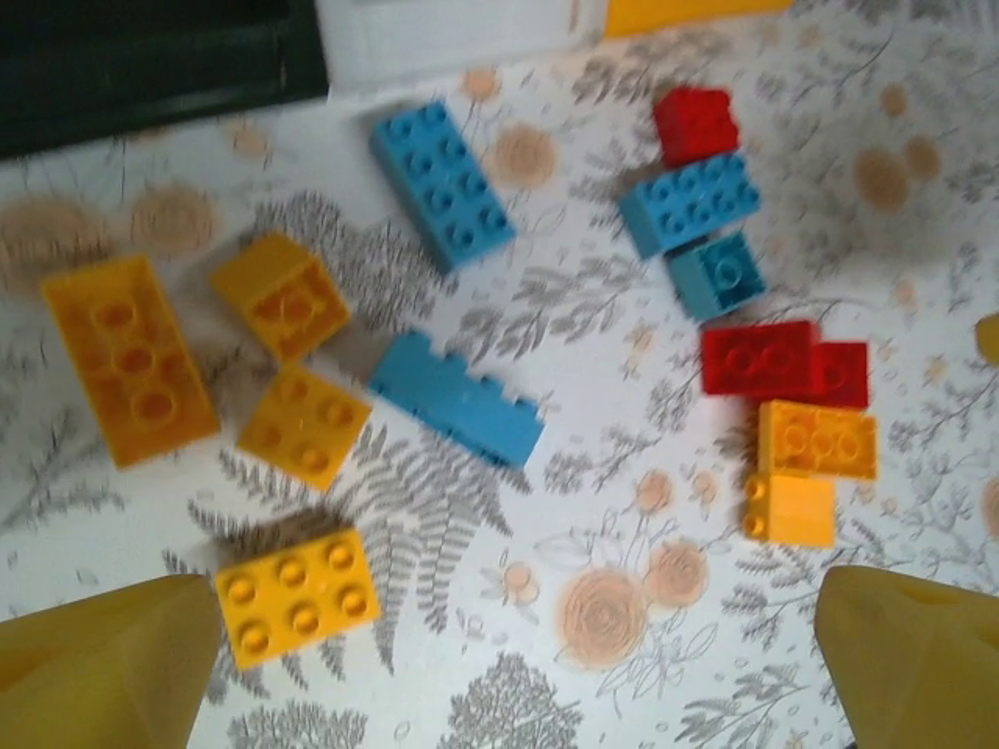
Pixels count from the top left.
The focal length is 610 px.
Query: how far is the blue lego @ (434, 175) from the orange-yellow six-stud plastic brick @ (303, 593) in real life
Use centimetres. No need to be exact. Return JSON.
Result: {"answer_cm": 16}
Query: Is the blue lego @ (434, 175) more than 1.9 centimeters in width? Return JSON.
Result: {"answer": true}
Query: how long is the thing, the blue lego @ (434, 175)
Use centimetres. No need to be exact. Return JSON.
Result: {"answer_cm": 6}
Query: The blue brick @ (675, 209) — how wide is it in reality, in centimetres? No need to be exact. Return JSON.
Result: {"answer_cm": 3}
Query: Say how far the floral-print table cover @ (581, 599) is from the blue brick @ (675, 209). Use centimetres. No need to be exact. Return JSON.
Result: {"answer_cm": 18}
